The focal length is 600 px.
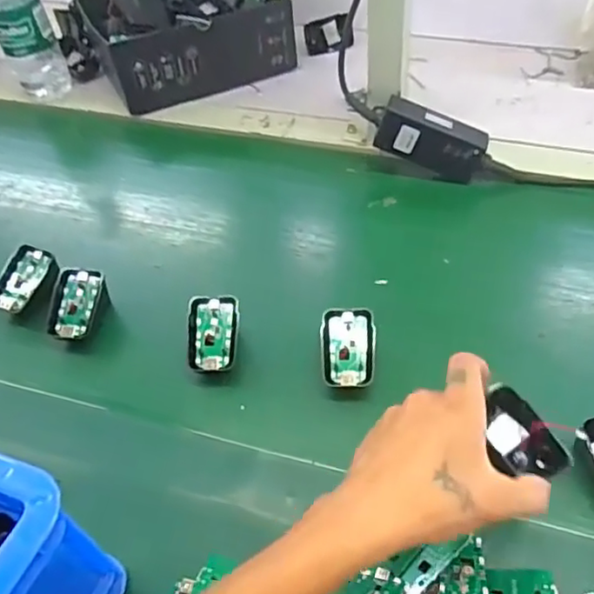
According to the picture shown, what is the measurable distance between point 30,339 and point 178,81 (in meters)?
0.400

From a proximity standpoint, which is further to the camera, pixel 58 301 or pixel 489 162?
pixel 489 162

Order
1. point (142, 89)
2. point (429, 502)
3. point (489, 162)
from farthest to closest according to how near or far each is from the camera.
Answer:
point (142, 89) → point (489, 162) → point (429, 502)

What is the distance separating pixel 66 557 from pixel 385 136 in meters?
0.508

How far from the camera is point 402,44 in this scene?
25.27 inches

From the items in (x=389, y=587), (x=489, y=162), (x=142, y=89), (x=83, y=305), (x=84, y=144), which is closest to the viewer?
(x=389, y=587)

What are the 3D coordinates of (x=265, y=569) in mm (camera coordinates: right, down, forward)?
(-15, 133, 280)

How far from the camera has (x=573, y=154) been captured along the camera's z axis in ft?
2.293

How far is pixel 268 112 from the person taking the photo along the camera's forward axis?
2.636ft

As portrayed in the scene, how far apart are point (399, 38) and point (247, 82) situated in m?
0.276

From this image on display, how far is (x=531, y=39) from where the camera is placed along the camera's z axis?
0.889 meters

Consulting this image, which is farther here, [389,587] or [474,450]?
[389,587]

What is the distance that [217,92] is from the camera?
841 millimetres

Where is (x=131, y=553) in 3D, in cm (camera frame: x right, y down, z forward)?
(-11.8, 18.4, 41.7)

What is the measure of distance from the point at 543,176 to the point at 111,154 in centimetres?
59.9

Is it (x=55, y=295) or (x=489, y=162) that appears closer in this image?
(x=55, y=295)

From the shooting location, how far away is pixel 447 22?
0.892 m

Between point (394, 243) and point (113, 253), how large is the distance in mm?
309

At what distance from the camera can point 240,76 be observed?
0.843 metres

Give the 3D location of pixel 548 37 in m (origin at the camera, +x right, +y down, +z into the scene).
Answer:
(0.361, -0.367, 0.883)

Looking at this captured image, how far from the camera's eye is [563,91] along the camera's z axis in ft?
2.529

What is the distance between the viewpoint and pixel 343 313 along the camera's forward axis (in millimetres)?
514

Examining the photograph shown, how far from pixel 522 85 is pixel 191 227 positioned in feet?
1.531
